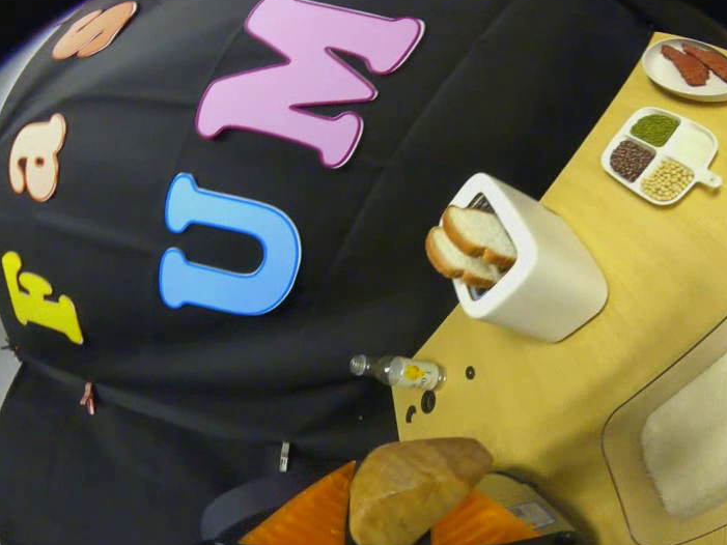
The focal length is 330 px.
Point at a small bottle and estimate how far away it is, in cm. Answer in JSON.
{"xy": [406, 373], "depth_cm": 63.3}
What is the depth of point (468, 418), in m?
0.570
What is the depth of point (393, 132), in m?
0.495
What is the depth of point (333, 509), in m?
0.091
